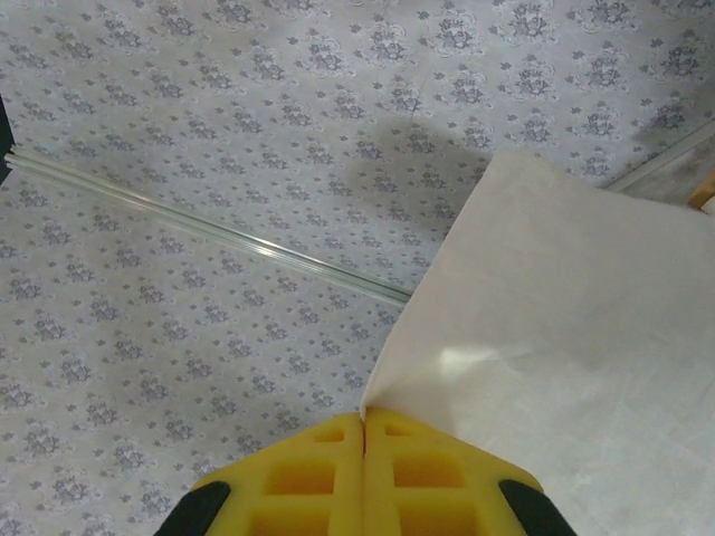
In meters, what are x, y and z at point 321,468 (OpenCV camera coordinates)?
(-0.006, 0.033, 0.072)

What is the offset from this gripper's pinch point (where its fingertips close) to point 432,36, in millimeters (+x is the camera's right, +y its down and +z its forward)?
(93, -332, 460)

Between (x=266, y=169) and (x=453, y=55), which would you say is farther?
(x=266, y=169)

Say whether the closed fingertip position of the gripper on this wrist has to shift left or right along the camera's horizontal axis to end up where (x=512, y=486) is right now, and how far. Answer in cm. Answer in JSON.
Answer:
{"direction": "right", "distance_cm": 2.1}

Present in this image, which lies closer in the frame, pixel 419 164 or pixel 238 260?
pixel 419 164

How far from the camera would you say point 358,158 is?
2.457 ft

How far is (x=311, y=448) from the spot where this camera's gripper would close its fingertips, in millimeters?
22

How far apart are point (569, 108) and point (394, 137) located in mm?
256

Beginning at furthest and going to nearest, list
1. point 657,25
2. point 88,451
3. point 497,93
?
point 88,451 > point 497,93 > point 657,25

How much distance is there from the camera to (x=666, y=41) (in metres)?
0.519

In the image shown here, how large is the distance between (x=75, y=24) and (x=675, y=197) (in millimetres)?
864

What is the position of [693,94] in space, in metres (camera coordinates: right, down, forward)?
(0.441, -0.230, 0.570)

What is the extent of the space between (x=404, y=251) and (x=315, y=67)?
46.6cm

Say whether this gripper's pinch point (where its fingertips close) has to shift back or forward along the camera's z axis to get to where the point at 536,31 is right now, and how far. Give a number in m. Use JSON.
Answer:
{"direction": "forward", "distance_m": 0.437}

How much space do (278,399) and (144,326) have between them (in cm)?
29.4

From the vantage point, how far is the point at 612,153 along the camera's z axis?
0.668 meters

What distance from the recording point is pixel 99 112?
73.2 centimetres

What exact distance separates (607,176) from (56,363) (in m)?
0.973

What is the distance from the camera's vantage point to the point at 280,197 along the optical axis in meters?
0.863

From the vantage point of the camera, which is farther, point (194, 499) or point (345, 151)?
point (345, 151)

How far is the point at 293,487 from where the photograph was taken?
0.073 metres

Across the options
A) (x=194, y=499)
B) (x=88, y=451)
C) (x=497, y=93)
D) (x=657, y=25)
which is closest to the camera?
(x=194, y=499)

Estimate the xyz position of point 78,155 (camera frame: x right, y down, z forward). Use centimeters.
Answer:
(-53.7, -21.6, 82.7)

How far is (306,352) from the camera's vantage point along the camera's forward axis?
3.118 feet

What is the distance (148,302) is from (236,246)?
0.221m

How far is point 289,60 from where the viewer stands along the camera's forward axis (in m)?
0.609

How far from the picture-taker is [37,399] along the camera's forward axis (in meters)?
0.703
